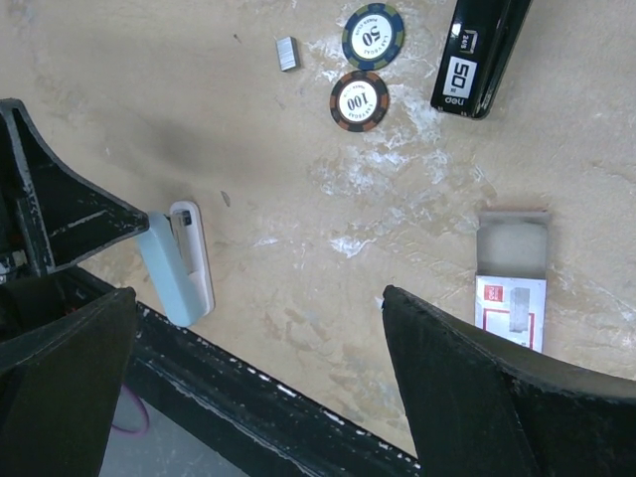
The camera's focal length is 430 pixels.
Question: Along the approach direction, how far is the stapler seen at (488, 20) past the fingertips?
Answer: 13.6 cm.

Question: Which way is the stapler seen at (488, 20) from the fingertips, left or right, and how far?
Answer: Right by 11.2 cm.

